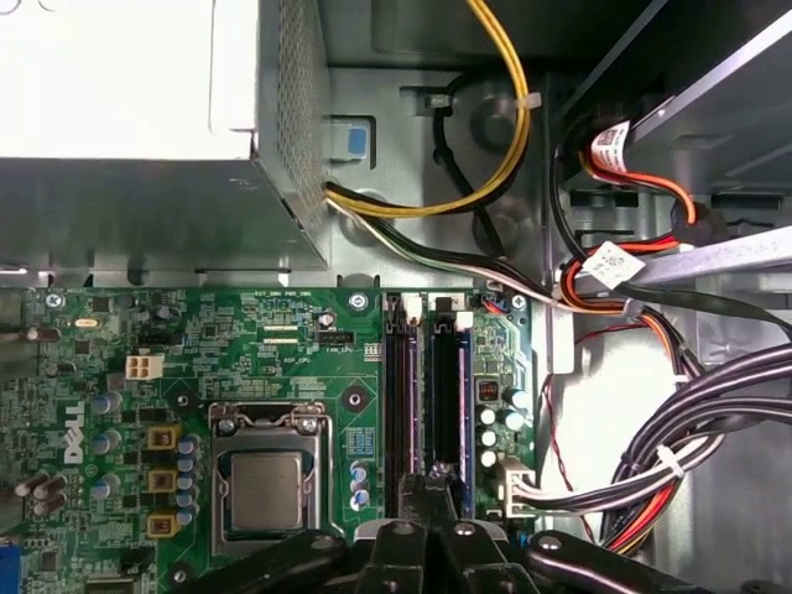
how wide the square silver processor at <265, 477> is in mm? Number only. 30
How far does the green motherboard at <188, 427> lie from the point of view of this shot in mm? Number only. 213
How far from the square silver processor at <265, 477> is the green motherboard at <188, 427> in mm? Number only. 40
